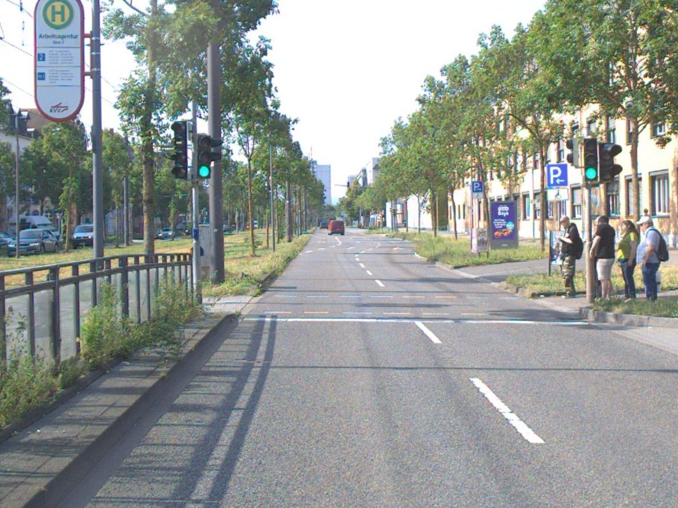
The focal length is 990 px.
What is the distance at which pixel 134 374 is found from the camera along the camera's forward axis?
9405mm

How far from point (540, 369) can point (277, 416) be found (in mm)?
3886

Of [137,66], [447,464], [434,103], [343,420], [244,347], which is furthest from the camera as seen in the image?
[434,103]

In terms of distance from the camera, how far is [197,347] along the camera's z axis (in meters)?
11.5

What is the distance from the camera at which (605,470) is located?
21.6 feet

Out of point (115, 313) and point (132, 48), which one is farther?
point (132, 48)

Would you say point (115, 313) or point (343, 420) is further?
point (115, 313)

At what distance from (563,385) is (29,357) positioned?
536 centimetres

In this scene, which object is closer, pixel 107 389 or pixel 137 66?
pixel 107 389

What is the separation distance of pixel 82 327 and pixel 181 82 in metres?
19.1

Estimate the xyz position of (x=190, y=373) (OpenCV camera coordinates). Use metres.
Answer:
(-1.57, 1.20, 10.54)

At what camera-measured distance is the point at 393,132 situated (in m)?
79.0

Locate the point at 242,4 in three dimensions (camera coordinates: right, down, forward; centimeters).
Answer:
(-167, -414, 1720)

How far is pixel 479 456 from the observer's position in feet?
22.3

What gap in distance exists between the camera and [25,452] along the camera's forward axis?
6.21 metres

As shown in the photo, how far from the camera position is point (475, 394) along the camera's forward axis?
30.6ft

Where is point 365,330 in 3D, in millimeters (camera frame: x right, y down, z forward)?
(398, 1087, 14900)

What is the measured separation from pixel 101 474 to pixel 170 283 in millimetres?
8195

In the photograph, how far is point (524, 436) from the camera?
743 centimetres

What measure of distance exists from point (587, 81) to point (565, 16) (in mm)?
2463

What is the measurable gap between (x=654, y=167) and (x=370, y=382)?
39.4 m

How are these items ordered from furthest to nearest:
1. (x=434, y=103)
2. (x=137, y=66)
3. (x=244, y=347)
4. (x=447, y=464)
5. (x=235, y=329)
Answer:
(x=434, y=103)
(x=137, y=66)
(x=235, y=329)
(x=244, y=347)
(x=447, y=464)

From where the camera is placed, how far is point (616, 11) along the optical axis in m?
26.9
